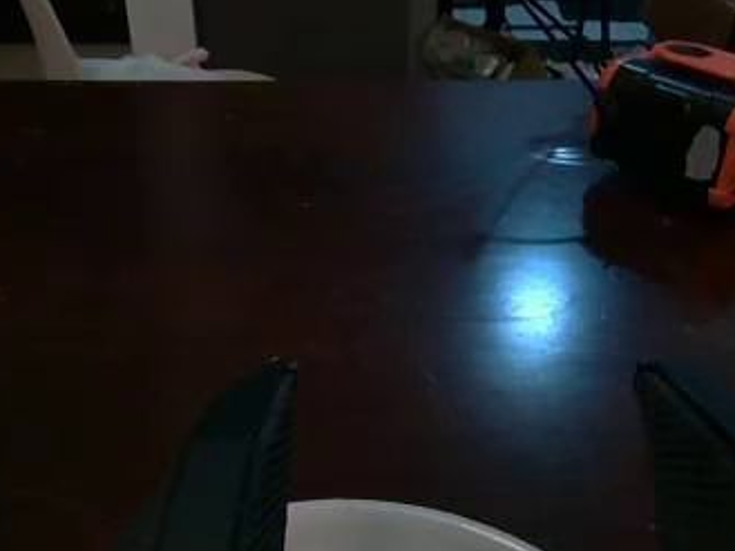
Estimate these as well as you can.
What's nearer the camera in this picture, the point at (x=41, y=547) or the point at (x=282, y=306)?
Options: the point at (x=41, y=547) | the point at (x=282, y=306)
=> the point at (x=41, y=547)
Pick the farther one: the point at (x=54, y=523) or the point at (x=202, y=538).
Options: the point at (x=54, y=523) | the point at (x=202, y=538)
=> the point at (x=54, y=523)
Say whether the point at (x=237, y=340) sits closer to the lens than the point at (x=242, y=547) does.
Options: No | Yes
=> No
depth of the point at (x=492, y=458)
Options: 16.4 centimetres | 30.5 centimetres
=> 30.5 centimetres
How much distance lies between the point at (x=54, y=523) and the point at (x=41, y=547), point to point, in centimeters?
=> 1.1 centimetres
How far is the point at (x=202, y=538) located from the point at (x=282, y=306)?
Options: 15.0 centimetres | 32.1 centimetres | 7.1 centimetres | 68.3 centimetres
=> 32.1 centimetres
